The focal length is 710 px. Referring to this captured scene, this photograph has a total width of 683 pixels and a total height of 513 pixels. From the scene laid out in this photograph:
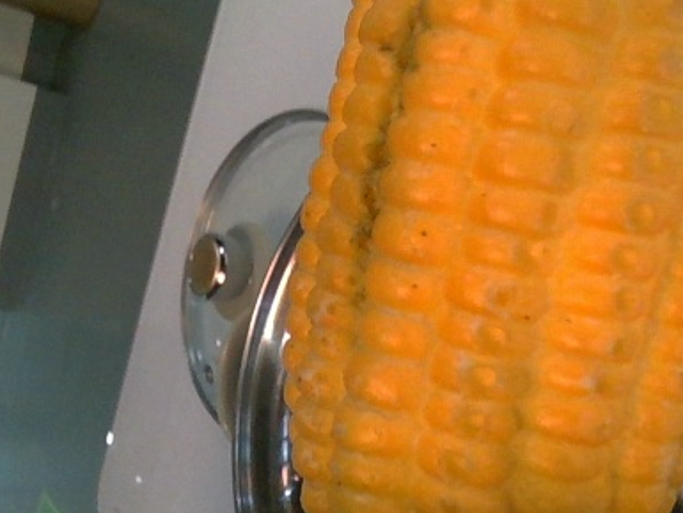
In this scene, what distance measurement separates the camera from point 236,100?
0.60 metres

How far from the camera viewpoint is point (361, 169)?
70 mm

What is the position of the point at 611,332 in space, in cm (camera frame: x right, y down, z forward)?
(2.4, 0.7, 6.0)

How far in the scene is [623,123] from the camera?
60mm

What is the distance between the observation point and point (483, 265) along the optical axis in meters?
0.06

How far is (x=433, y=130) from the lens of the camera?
64mm

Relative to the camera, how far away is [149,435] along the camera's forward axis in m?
0.63

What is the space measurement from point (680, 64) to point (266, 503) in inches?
10.57

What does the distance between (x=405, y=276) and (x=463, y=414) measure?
13 mm

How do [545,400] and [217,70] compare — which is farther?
[217,70]

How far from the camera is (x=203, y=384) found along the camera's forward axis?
55.6cm

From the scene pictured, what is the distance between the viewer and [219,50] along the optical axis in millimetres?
632

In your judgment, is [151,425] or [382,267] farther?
[151,425]

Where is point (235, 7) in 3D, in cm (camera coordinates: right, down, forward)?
(-8.9, -21.0, 62.5)

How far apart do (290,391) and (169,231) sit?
1.950 feet

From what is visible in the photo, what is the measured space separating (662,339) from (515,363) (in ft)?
0.05

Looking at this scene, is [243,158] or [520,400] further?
[243,158]

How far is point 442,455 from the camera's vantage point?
0.06 metres

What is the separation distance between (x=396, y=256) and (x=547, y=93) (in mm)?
19

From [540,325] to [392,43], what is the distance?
0.03 meters

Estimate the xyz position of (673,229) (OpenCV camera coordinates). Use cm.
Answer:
(3.0, -0.2, 6.1)
